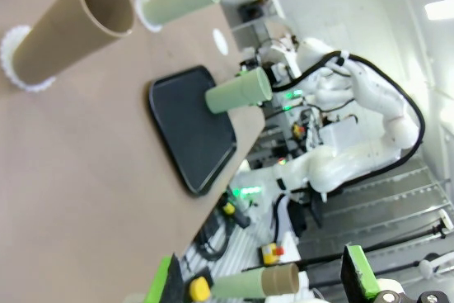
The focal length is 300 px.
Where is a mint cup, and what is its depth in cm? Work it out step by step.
Pixel: (250, 88)
Edges: (208, 106), (269, 82)
Apparent span = sqrt((269 - 208)**2 + (106 - 82)**2) = 66 px
True span ~ 17.2 cm
Depth = focal length * true span / apparent span = 300 * 17.2 / 66 = 78.2 cm
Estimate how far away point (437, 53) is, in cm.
320.4
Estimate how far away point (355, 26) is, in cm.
482.4
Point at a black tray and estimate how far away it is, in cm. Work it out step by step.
Pixel: (198, 138)
Edges: (173, 75), (215, 177)
Apparent span = sqrt((215 - 173)**2 + (177 - 75)**2) = 110 px
True span ~ 26.0 cm
Depth = focal length * true span / apparent span = 300 * 26.0 / 110 = 70.9 cm
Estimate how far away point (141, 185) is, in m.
0.489
